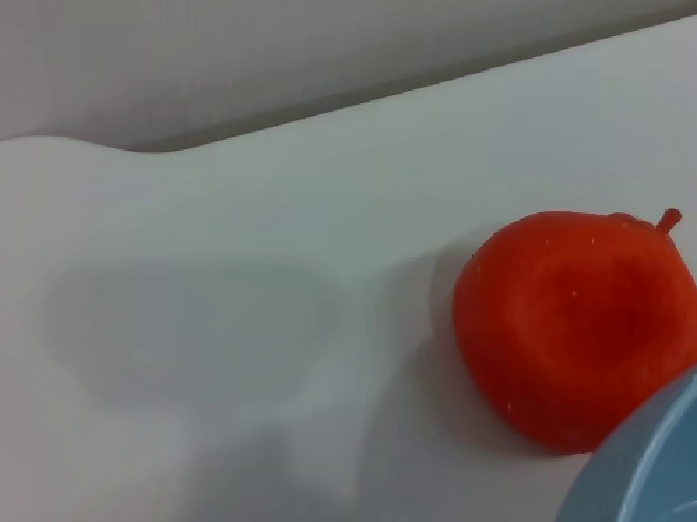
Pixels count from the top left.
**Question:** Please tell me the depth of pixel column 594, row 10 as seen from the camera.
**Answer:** 42.1 centimetres

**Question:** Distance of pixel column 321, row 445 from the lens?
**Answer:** 29.3 centimetres

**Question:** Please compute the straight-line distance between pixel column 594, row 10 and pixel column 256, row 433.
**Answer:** 27.0 centimetres

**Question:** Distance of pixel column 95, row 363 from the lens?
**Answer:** 29.3 centimetres

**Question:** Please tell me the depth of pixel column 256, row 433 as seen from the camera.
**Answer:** 29.1 centimetres

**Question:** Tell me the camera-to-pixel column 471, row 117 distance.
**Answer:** 36.9 centimetres

